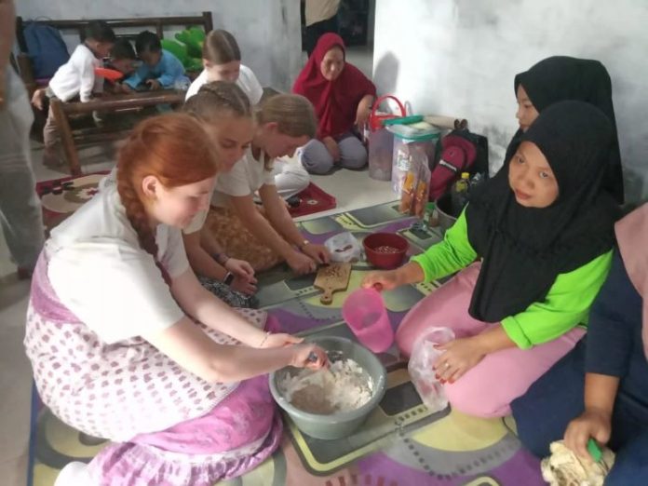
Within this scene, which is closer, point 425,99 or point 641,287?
point 641,287

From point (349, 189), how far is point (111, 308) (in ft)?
5.90

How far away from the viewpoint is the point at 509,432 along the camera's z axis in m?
1.18

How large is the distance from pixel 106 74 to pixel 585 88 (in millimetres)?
2771

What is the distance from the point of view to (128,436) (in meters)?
1.02

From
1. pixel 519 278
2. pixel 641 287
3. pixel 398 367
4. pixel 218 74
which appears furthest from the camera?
pixel 218 74

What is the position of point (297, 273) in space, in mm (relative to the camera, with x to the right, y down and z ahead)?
(-93, 106, 1729)

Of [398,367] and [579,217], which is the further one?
[398,367]

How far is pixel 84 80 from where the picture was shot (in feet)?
9.07

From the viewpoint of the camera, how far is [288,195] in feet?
7.68

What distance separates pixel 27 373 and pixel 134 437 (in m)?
0.52

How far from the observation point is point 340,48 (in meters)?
2.73

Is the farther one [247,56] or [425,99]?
[247,56]

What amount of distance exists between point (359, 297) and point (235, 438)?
0.52m

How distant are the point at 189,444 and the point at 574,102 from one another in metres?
1.07

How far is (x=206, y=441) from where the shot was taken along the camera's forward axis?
3.31 ft

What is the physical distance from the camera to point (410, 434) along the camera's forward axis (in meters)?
1.17

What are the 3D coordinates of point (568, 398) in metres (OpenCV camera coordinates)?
(0.53, 0.34, 1.06)

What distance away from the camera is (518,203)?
116 centimetres

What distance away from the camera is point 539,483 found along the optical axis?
3.48 feet

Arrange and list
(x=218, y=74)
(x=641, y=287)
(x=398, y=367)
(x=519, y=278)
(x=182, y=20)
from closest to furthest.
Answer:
(x=641, y=287), (x=519, y=278), (x=398, y=367), (x=218, y=74), (x=182, y=20)

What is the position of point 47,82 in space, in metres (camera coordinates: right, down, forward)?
(-1.79, -1.04, 3.19)

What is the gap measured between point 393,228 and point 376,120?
30.1 inches
